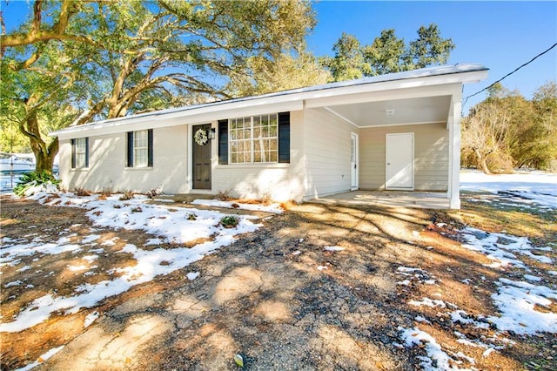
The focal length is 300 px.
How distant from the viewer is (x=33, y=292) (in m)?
3.04

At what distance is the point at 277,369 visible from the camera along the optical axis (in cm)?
180

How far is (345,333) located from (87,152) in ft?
43.0

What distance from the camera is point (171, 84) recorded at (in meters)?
16.4

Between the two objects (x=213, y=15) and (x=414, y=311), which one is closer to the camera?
(x=414, y=311)

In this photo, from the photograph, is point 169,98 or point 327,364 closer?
point 327,364

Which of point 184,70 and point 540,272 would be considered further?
point 184,70

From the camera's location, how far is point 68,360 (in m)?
1.95

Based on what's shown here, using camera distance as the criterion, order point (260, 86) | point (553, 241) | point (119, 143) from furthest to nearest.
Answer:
point (260, 86), point (119, 143), point (553, 241)

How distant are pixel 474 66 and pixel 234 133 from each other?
5.77 metres

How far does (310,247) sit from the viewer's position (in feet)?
13.5

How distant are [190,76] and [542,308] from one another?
1635 cm

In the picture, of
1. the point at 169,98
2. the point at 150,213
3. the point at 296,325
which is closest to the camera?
the point at 296,325

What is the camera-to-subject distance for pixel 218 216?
5.74 metres

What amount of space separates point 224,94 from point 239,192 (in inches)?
368

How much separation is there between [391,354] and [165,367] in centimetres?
143

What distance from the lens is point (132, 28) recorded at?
30.7 feet

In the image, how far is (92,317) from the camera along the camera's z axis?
2510 millimetres

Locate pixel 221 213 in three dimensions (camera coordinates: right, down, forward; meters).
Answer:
(-1.15, 0.57, 6.00)

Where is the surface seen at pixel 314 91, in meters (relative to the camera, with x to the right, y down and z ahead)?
(0.82, -2.15, 6.75)

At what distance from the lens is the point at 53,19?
388 inches

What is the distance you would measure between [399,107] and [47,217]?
8921mm

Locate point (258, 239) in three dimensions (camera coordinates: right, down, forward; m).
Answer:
(-0.30, 0.82, 4.57)
